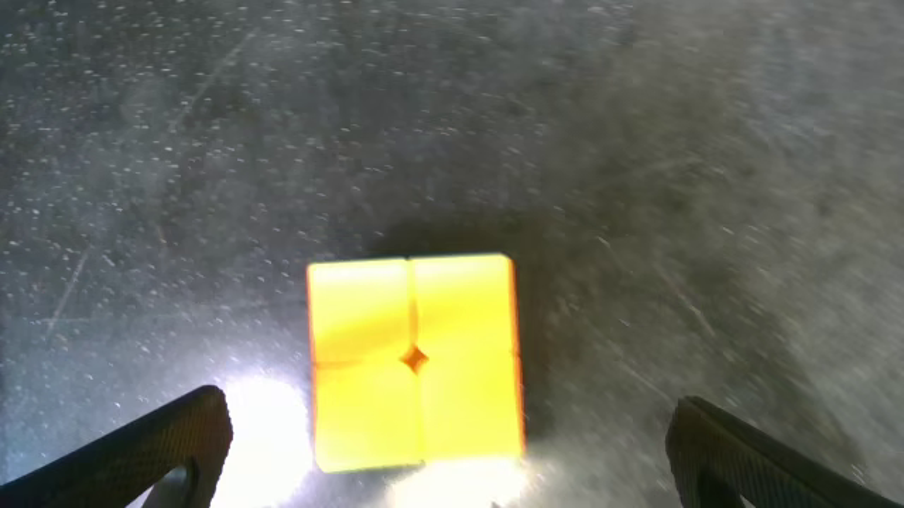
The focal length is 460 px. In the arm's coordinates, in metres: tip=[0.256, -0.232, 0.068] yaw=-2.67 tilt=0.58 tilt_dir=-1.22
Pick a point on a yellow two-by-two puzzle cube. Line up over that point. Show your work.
Yellow two-by-two puzzle cube: pixel (414, 359)
Going straight down, the gripper lands at: (446, 387)
Error right in the image ≈ -0.008 m
Error up in the image ≈ 0.006 m
Image right, in the arm's axes = (cos(yaw), sin(yaw)) = (cos(-2.67), sin(-2.67)) = (-0.891, -0.454)
Image up, in the arm's axes = (-sin(yaw), cos(yaw)) = (0.454, -0.891)
Move = error right * image right + error up * image up = -0.008 * (-0.891, -0.454) + 0.006 * (0.454, -0.891) = (0.010, -0.002) m
New position = tip + move = (0.256, -0.232) + (0.010, -0.002) = (0.266, -0.234) m
Length of the move = sqrt(0.010^2 + (-0.002)^2) = 0.010 m
Lined up to begin with (within 0.02 m)? 0.010 < 0.02, so yes
